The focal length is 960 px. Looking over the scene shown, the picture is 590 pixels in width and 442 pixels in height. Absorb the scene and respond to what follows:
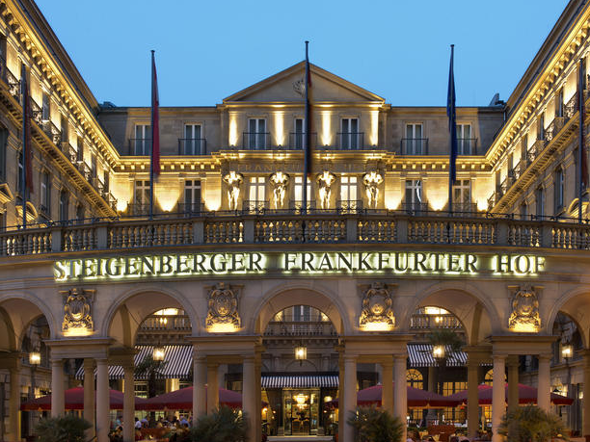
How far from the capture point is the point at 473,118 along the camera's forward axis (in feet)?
218

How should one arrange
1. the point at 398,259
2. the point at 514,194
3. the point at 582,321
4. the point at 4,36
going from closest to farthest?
the point at 398,259 → the point at 582,321 → the point at 4,36 → the point at 514,194

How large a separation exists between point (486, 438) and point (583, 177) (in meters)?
11.9

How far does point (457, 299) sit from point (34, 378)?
83.3ft

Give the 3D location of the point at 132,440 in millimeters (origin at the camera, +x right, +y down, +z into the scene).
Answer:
(-5341, 7230, 31667)

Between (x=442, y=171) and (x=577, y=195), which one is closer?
(x=577, y=195)

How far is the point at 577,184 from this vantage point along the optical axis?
4377 centimetres

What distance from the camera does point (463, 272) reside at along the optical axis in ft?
93.3

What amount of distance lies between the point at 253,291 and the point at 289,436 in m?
31.3

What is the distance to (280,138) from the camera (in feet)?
207

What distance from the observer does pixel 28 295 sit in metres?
30.3

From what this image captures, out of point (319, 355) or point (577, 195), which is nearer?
point (577, 195)

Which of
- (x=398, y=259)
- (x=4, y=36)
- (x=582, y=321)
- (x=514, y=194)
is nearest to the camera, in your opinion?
(x=398, y=259)

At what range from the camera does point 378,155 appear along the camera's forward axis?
62295 millimetres

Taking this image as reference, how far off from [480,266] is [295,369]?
32824 mm

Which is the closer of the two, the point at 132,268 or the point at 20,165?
the point at 132,268

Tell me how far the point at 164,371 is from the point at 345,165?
17597 mm

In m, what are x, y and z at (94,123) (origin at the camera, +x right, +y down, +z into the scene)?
(-12.21, -5.95, 58.84)

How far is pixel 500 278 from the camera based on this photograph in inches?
1125

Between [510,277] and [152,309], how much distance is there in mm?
12216

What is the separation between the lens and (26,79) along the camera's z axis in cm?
4251

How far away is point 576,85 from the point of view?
144ft

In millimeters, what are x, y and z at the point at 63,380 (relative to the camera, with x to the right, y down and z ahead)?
(-7208, 4977, 29992)
